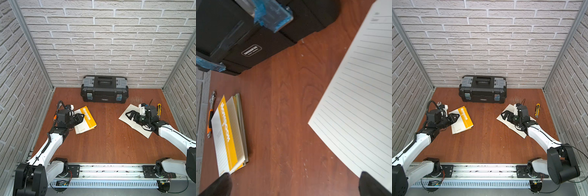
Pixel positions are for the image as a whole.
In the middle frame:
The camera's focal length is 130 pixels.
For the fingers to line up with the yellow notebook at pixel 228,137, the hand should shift 20 cm to the left.
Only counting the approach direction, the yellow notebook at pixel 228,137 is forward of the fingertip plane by 24 cm.
